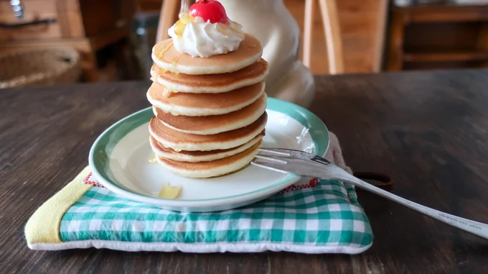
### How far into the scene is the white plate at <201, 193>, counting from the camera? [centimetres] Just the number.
37.1

